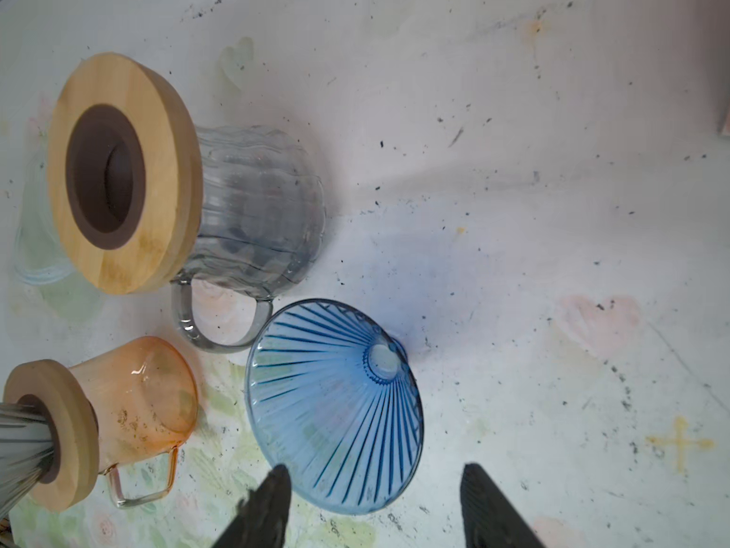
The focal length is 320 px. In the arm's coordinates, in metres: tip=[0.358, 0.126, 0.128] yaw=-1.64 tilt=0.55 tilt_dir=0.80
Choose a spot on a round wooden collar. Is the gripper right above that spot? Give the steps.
Round wooden collar: at (125, 162)
Spot straight below the gripper: (452, 363)
Gap right in the image ≈ -0.136 m
Gap up in the image ≈ 0.105 m
Image right, in the arm's axes = (cos(yaw), sin(yaw)) = (cos(-1.64), sin(-1.64)) = (-0.069, -0.998)
Image up, in the arm's axes = (-sin(yaw), cos(yaw)) = (0.998, -0.069)
Move = gap right × image right + gap up × image up = -0.136 × (-0.069, -0.998) + 0.105 × (0.998, -0.069) = (0.114, 0.128) m
New position = tip + move = (0.358, 0.126) + (0.114, 0.128) = (0.472, 0.254) m
Distance to move = √(0.114² + 0.128²) = 0.171 m
Lined up (within 0.02 m)? 0.171 ≥ 0.02, so no
